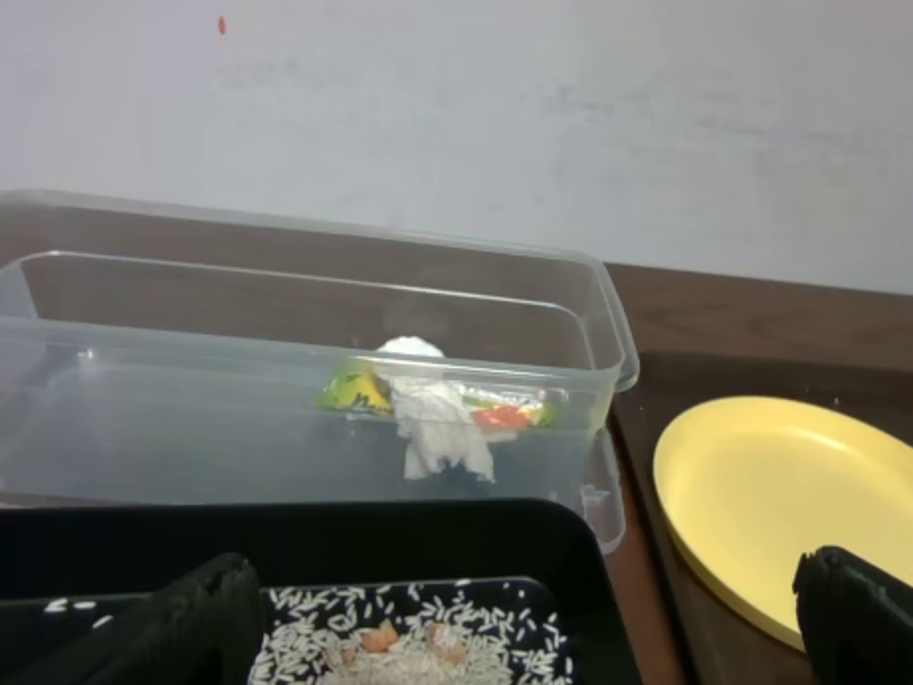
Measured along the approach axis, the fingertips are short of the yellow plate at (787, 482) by 9.0 inches.
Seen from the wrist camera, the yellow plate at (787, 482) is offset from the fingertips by 5.9 inches right.
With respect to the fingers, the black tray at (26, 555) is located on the left.
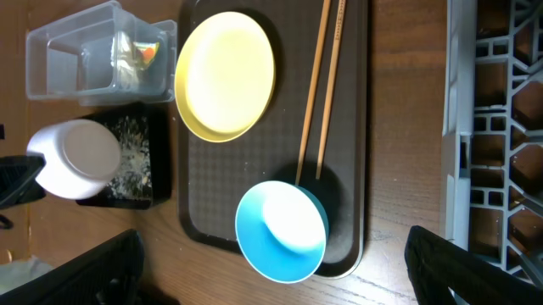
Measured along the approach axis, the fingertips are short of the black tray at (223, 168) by 11.6 inches.
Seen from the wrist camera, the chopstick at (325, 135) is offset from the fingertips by 2.6 inches right.
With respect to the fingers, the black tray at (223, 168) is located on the left.
